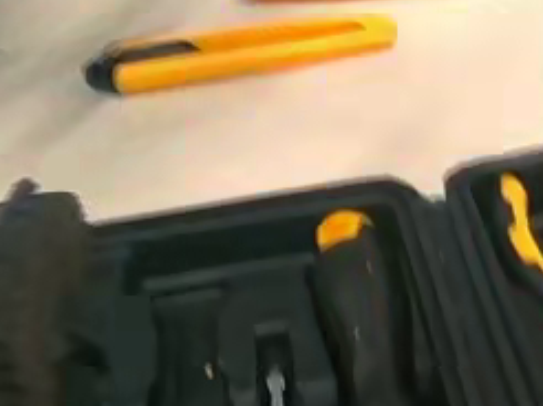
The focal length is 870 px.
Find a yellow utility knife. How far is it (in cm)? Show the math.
Position in the image: (241, 51)
Endpoints: (86, 77), (396, 27)
Apparent span = sqrt((396 - 86)^2 + (77 - 27)^2) = 314 px
True span: about 14.1 cm
Distance = focal length * true span / apparent span = 870 * 14.1 / 314 = 39.1 cm
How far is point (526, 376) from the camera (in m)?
0.222
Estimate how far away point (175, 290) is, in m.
0.277
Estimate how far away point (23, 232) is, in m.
0.083
